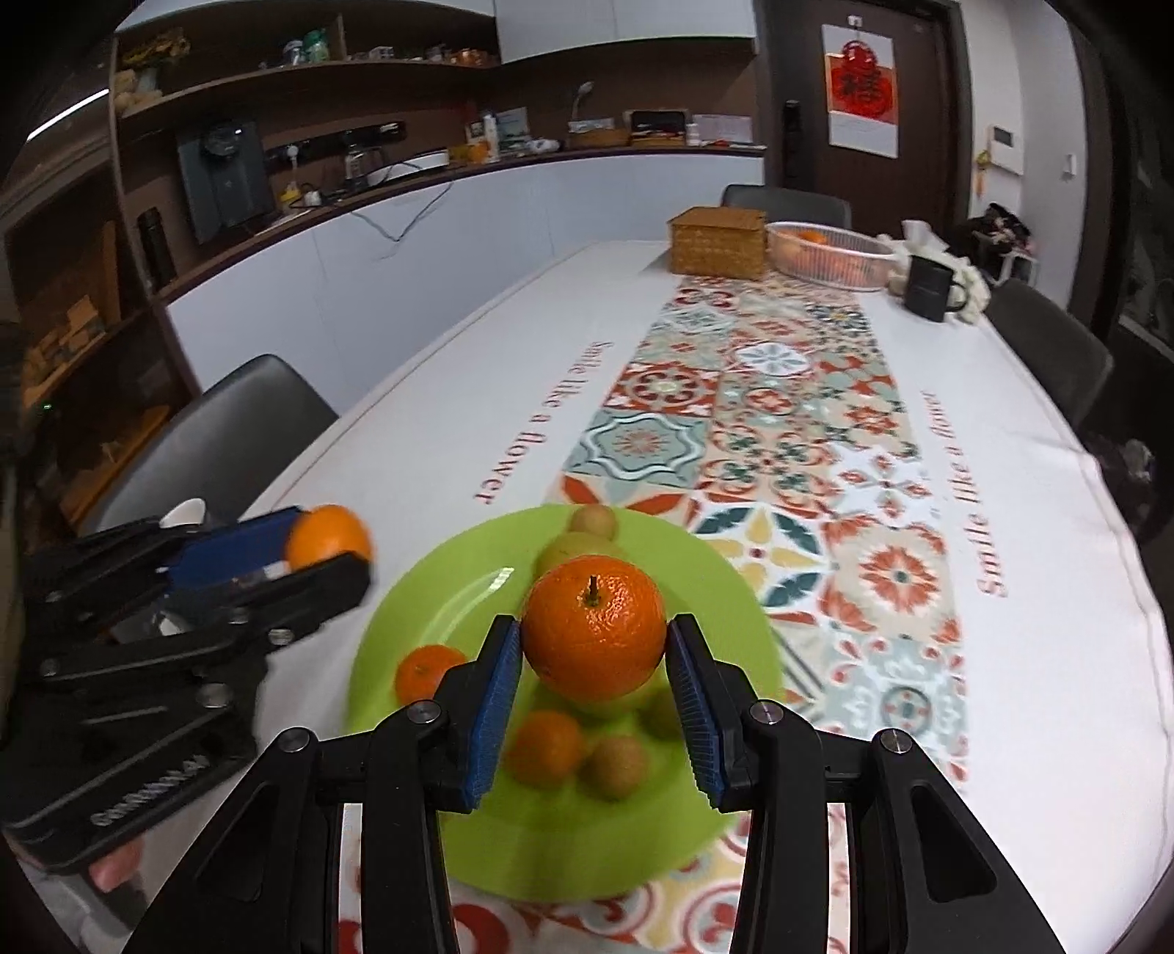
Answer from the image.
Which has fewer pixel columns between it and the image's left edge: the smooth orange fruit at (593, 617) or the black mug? The smooth orange fruit
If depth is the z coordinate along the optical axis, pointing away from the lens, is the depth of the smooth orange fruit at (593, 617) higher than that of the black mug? No
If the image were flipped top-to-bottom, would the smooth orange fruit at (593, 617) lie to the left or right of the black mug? Left
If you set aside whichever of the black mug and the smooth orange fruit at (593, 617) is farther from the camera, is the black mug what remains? No
